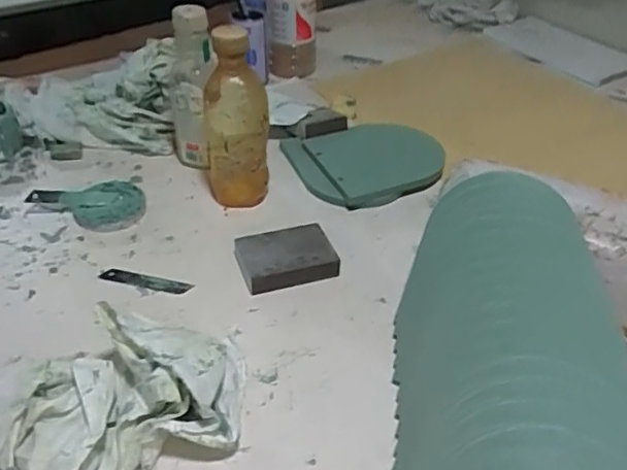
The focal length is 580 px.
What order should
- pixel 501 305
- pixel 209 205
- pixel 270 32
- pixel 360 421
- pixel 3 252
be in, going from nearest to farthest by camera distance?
pixel 501 305, pixel 360 421, pixel 3 252, pixel 209 205, pixel 270 32

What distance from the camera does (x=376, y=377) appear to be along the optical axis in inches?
21.08

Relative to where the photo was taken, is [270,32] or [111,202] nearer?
[111,202]

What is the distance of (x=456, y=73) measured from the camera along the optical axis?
1.054 m

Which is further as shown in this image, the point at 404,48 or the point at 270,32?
the point at 404,48

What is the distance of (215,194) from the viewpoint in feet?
2.368

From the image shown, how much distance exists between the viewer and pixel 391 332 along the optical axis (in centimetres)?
57.7

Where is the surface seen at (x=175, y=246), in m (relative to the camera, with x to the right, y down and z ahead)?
(-0.160, 0.014, 0.671)

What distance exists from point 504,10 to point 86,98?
903mm

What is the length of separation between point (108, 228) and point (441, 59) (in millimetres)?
698

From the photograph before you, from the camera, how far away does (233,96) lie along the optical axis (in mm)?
633

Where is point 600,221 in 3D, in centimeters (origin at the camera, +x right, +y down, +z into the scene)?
(28.0, -1.4, 56.2)

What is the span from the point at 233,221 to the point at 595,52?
2.841ft

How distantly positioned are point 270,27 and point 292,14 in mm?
45

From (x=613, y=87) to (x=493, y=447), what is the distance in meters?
0.949

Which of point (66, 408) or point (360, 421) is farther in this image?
point (360, 421)

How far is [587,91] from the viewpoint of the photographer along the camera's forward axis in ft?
3.566

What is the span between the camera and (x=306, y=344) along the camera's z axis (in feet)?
1.849

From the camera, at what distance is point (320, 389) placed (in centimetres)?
52.3

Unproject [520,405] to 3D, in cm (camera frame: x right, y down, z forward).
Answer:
(13.3, 11.0, 37.1)

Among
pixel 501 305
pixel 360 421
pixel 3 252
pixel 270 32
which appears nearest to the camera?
pixel 501 305

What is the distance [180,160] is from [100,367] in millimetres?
405

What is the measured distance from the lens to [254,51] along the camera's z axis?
1013 millimetres
